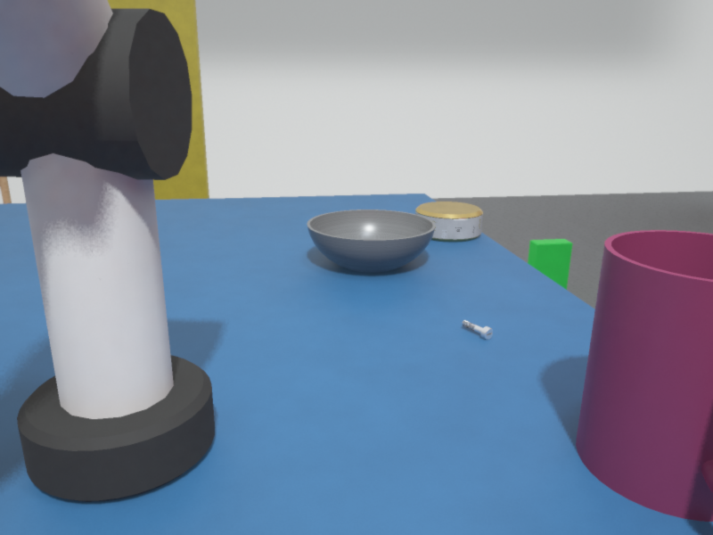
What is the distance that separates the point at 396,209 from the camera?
2.936 feet

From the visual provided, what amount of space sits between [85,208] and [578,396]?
30.4cm

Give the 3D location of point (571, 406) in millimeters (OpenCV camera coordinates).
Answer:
(133, 85, 360)

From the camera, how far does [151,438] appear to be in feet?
0.892

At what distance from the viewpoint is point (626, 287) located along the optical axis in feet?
0.866

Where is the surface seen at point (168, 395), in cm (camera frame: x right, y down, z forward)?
(-9.7, 6.6, 30.1)

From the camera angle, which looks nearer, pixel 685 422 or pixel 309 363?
pixel 685 422

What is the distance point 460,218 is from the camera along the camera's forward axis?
70.4 cm

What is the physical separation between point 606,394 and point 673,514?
2.34 inches

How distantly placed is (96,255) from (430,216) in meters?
0.504

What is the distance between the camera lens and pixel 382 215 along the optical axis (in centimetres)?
67.7

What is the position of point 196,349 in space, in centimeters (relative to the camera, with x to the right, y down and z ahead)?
(-11.8, 6.1, 42.9)

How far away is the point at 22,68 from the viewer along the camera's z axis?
0.214m

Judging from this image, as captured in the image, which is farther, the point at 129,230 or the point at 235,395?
the point at 235,395

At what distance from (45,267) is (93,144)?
2.56 inches

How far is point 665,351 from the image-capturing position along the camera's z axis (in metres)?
0.253

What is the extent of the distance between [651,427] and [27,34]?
299 mm

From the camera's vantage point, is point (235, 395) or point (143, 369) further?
point (235, 395)

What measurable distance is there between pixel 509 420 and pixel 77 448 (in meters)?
0.231

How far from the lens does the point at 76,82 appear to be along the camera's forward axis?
0.735ft

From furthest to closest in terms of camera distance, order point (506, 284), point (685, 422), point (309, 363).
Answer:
point (506, 284) > point (309, 363) > point (685, 422)

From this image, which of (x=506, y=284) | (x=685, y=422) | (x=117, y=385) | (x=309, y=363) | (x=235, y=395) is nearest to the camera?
(x=685, y=422)

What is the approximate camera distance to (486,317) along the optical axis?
491mm
